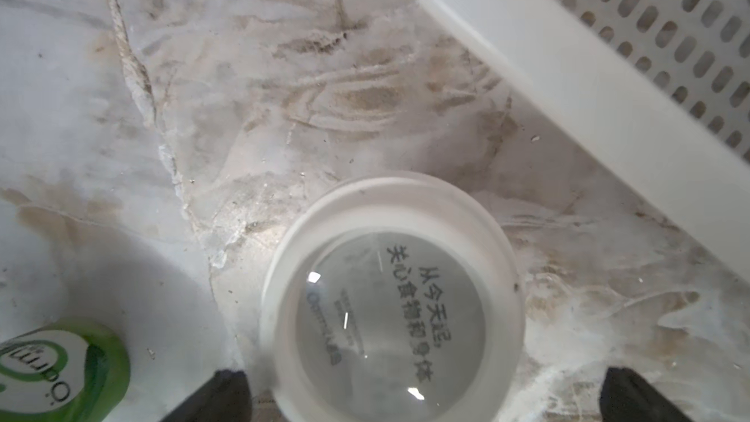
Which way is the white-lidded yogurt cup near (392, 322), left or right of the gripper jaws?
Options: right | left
left
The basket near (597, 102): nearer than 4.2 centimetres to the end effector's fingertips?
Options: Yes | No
No
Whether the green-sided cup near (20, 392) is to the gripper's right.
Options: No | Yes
No
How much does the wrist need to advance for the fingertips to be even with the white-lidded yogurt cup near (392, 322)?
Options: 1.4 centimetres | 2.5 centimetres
1.4 centimetres
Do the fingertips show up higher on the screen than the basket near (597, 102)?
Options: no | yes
no
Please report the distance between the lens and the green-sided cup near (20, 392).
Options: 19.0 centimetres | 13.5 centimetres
13.5 centimetres
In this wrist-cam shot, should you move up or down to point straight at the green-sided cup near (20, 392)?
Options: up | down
down
